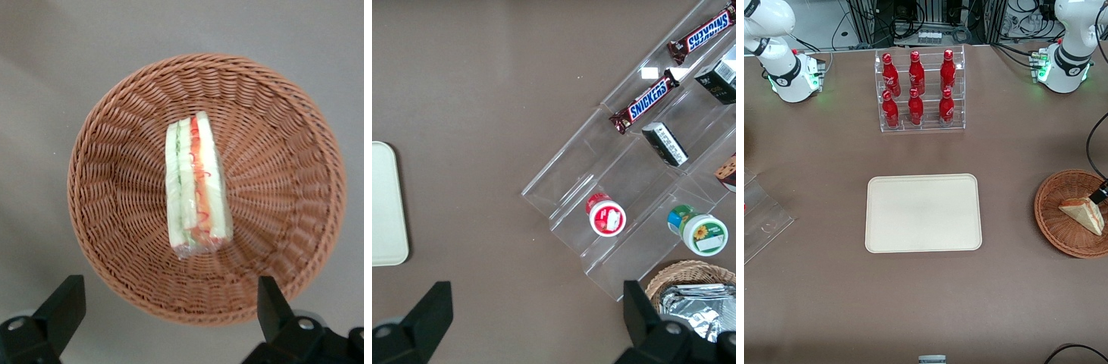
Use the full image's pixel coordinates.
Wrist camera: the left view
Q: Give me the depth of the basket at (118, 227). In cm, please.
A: About 36.6 cm from the camera.
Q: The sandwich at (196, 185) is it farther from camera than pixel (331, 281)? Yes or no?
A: No.
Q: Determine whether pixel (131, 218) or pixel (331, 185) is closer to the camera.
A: I'd say pixel (331, 185).
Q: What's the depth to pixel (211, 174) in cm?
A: Estimated at 26.1 cm.
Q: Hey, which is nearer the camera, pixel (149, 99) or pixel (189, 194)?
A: The nearer one is pixel (189, 194).
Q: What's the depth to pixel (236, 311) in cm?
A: Close to 32.4 cm.
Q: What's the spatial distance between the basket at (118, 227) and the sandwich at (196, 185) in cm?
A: Around 15.3 cm.
